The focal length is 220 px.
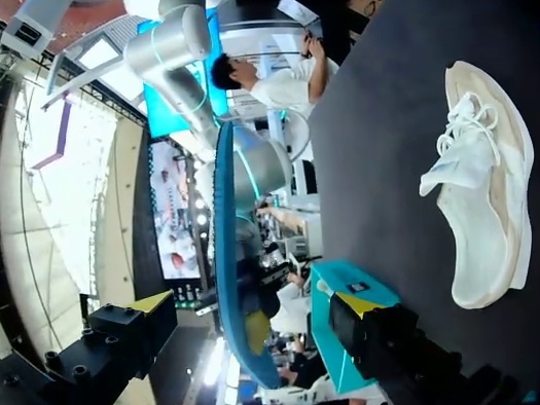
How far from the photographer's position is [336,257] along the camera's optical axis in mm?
856

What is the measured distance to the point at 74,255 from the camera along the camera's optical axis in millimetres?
3262

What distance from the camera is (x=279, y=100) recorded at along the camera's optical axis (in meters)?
1.14

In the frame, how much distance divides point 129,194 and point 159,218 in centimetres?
122.1

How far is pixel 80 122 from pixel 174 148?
9.717ft

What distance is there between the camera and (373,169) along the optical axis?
0.52 meters

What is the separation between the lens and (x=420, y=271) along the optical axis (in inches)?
13.63

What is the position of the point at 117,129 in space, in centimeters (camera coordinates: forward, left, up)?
(443.4, 391.3, 199.8)

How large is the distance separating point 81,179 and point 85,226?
1107 mm

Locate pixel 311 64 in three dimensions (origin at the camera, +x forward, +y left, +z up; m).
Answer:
(1.091, -0.257, 0.822)

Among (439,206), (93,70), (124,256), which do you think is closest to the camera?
(439,206)

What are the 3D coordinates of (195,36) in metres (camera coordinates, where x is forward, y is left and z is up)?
(0.308, 0.132, 0.320)

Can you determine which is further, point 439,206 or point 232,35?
point 232,35

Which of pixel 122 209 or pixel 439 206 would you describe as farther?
pixel 122 209

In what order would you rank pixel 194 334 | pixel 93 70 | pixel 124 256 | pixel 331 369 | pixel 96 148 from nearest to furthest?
pixel 331 369
pixel 93 70
pixel 96 148
pixel 124 256
pixel 194 334

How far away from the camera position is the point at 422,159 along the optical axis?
0.33m

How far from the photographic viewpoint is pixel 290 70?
3.724 ft

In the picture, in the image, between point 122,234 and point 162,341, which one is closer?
point 162,341

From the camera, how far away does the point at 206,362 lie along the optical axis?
212.90 inches

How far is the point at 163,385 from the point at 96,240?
183.00 inches

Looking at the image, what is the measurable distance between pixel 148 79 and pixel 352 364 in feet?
2.69

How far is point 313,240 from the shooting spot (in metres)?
2.61

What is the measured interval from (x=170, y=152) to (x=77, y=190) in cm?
297.3
